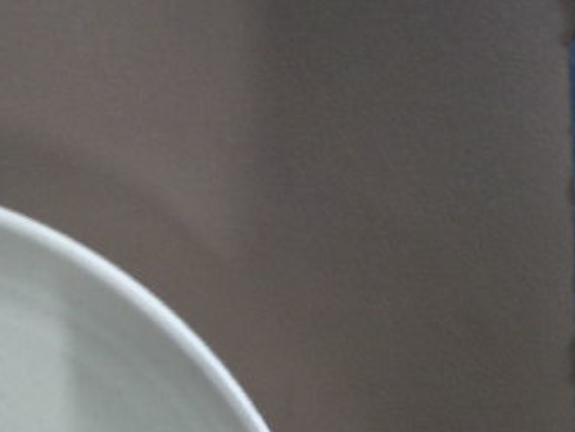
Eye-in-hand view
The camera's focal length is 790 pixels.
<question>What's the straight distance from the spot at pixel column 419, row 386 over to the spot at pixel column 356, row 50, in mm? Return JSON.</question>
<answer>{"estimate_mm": 72}</answer>
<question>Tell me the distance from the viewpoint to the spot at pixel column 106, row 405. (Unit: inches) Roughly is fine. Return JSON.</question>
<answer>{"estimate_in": 7}</answer>
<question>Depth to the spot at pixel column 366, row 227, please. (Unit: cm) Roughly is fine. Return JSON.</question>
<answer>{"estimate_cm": 17}</answer>
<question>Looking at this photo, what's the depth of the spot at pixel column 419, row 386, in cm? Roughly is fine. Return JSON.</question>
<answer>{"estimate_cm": 17}</answer>
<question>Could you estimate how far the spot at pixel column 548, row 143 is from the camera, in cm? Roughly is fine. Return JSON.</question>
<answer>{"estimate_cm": 16}</answer>
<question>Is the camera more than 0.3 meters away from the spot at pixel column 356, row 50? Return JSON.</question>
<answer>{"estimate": false}</answer>
